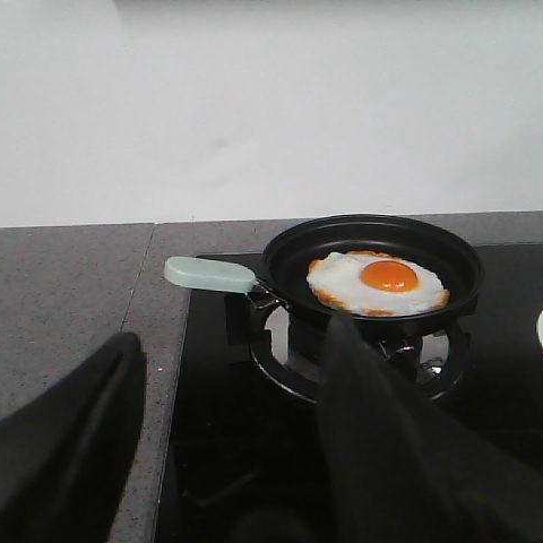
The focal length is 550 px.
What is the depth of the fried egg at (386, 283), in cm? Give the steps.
Physical size ≈ 10.0 cm
Edge pixels: (308, 283), (441, 283)
Apparent size = 441 - 308 = 133 px
Distance = focal length * physical size / apparent size = 550 * 10.0 / 133 = 41.4 cm
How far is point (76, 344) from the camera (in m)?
0.49
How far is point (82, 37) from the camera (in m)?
0.61
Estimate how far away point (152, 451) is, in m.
0.38
